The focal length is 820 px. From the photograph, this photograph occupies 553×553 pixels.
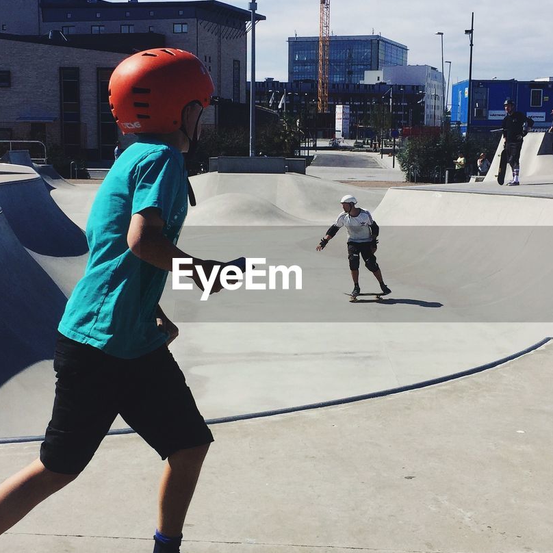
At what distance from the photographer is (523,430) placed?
4350 mm

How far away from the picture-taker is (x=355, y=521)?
3306 mm

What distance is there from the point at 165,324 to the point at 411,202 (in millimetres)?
17885

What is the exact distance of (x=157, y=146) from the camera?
2407 millimetres

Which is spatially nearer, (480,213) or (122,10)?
(480,213)

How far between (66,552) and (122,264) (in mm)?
1214

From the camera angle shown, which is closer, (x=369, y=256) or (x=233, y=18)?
(x=369, y=256)

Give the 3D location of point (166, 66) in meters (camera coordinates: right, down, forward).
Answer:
(-0.34, -0.65, 2.53)

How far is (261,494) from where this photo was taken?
352 cm

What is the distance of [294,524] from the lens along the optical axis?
10.7ft

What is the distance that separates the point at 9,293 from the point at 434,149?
36157 mm

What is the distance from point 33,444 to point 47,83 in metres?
57.9

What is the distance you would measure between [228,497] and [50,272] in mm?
10175

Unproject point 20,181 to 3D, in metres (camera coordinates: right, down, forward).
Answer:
(-5.12, -1.90, 16.39)

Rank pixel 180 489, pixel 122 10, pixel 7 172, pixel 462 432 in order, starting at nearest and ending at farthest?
pixel 180 489
pixel 462 432
pixel 7 172
pixel 122 10

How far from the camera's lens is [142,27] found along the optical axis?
70485mm

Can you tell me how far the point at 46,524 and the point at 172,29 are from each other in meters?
69.4

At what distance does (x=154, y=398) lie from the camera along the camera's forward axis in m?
2.46

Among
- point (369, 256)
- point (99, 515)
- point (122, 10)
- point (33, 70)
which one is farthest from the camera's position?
point (122, 10)

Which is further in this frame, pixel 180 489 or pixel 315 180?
pixel 315 180

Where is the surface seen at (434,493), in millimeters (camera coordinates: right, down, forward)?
(687, 939, 3564)

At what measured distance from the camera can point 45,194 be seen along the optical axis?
17730 millimetres

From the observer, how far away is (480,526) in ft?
10.7
